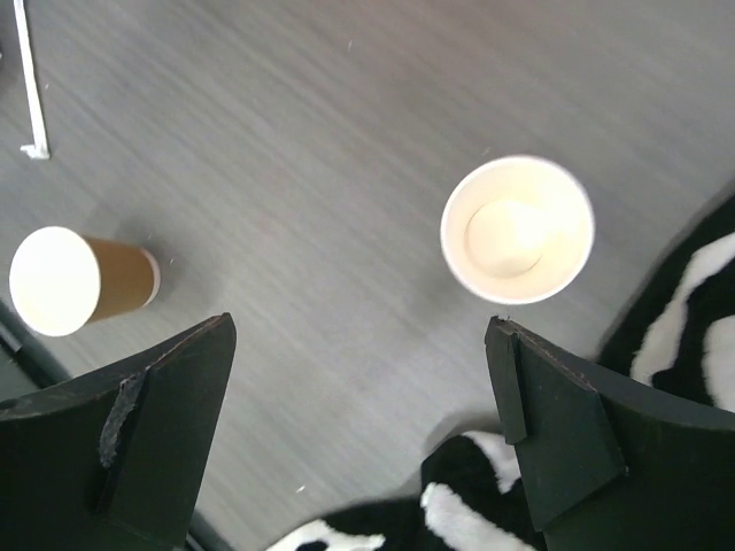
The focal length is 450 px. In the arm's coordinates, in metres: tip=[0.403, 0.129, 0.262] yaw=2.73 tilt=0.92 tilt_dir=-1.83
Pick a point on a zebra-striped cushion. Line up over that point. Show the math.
Zebra-striped cushion: at (689, 310)
Going straight down, the gripper lands at: (422, 303)
Error right in the image ≈ 0.186 m
Error up in the image ≈ -0.001 m
Image right, in the arm's axes = (cos(yaw), sin(yaw)) = (cos(2.73), sin(2.73)) = (-0.916, 0.400)
Image up, in the arm's axes = (-sin(yaw), cos(yaw)) = (-0.400, -0.916)
Move = error right · image right + error up · image up = 0.186 · (-0.916, 0.400) + (-0.001) · (-0.400, -0.916) = (-0.170, 0.075) m
New position = tip + move = (0.403, 0.129) + (-0.170, 0.075) = (0.233, 0.204) m
Distance to move = √((-0.170)² + 0.075²) = 0.186 m
Already lined up (within 0.02 m)? 0.186 ≥ 0.02, so no
